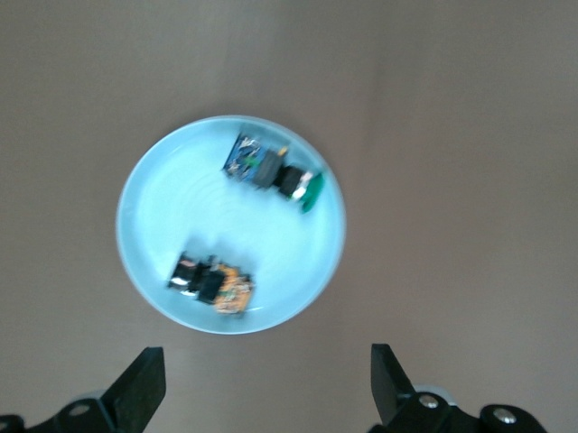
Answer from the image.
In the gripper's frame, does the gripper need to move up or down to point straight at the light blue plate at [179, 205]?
Up.
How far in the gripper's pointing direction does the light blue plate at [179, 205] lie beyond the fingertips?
Roughly 5.5 in.
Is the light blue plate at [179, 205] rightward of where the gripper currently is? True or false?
false
